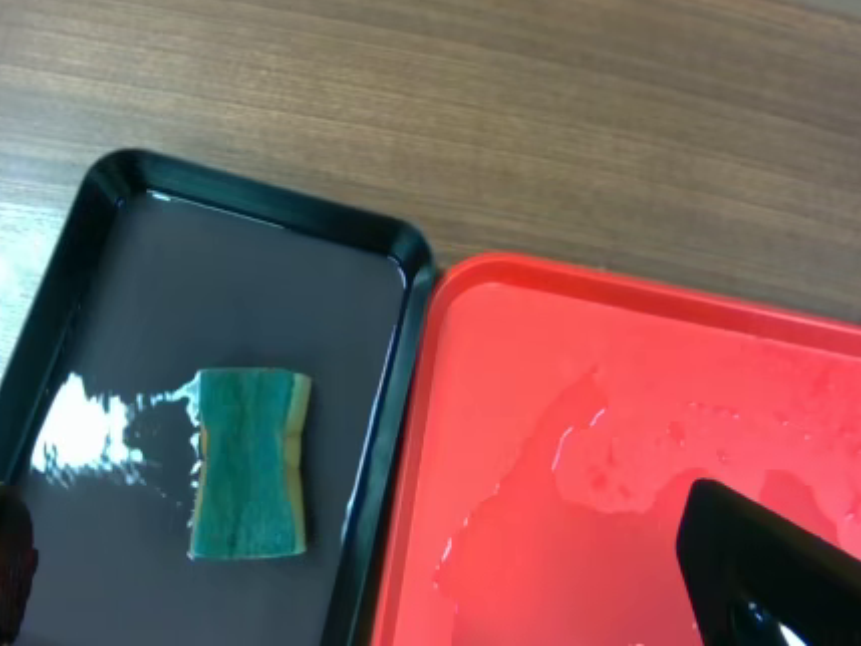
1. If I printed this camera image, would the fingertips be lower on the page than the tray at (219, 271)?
yes
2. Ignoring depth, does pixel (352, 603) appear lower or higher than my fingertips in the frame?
lower
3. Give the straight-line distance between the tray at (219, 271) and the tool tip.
28.7cm
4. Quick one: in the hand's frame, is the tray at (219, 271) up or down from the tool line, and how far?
8.2cm down
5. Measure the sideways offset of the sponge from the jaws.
5.1cm to the left
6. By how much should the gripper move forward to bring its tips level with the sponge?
15.9cm
